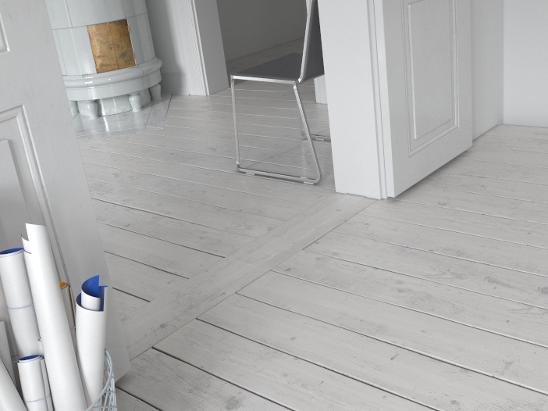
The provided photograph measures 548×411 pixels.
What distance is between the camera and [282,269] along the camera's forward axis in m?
2.30

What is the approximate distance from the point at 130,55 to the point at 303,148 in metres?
1.75

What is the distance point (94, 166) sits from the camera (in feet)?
12.1

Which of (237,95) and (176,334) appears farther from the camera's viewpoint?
(237,95)

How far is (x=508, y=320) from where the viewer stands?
1.86m

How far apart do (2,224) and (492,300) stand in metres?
1.32

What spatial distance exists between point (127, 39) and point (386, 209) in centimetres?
267

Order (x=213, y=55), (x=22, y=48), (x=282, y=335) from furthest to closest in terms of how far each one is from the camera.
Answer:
(x=213, y=55) > (x=282, y=335) > (x=22, y=48)

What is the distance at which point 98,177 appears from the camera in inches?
137

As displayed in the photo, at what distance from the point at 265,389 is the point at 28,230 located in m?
0.77

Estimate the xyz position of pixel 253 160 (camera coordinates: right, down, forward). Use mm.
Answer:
(-103, -222, 3430)

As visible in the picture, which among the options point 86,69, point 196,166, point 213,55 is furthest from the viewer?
point 213,55

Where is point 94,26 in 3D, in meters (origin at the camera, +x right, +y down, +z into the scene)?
(-1.17, -1.17, 4.50)

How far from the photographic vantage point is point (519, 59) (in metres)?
3.36

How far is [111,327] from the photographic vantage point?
1727 millimetres

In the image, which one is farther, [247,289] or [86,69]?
[86,69]

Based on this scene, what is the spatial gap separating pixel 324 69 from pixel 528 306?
1.23 m

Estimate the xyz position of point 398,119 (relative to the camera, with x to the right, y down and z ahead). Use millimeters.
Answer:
(466, -321, 2628)

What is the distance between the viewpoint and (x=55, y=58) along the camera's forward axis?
4.92 ft

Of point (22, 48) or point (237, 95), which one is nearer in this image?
point (22, 48)

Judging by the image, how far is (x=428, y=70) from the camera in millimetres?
2744

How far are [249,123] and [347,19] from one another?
164cm

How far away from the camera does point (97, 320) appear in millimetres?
1252
